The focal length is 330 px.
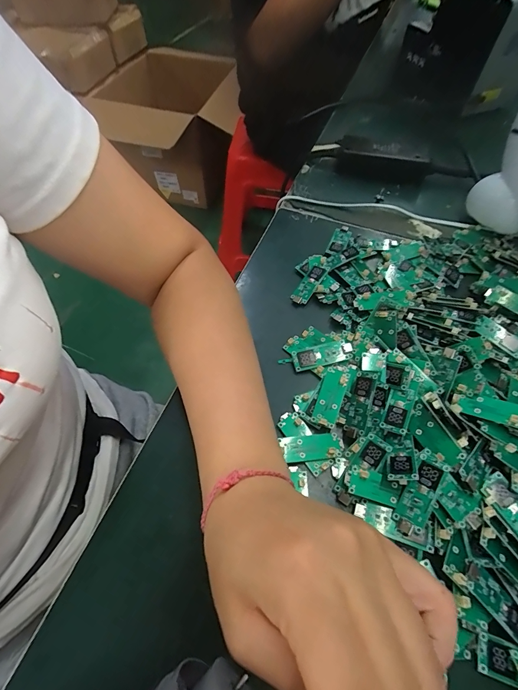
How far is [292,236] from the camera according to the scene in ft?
1.291

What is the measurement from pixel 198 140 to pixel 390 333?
1274 mm

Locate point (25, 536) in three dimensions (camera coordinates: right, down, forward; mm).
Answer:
(-171, 141, 245)

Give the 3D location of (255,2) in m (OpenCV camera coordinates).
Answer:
(-0.007, -0.637, 0.623)

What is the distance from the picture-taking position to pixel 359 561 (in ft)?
0.368

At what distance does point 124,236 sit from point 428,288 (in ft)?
0.900

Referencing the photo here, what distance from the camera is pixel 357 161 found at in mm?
455

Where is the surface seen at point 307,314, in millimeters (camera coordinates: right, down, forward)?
(48, -30, 328)

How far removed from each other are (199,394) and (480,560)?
20.3 centimetres

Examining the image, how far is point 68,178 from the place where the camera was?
185 mm

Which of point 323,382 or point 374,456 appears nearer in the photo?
point 374,456

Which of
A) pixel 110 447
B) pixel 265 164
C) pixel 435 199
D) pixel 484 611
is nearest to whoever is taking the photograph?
pixel 484 611

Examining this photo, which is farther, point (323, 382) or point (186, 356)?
point (323, 382)

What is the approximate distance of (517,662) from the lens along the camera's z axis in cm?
18.2

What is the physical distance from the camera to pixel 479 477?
8.78 inches

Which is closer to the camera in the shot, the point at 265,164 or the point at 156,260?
the point at 156,260

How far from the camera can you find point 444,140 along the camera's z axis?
1.490ft

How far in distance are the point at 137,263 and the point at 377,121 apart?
1.566 feet

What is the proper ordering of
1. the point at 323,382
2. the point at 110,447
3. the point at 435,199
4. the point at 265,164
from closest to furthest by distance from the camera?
the point at 323,382, the point at 110,447, the point at 435,199, the point at 265,164

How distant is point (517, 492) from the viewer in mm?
217

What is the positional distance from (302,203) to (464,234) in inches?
7.49

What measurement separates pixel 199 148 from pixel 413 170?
1065 millimetres

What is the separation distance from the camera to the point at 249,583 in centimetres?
11.6
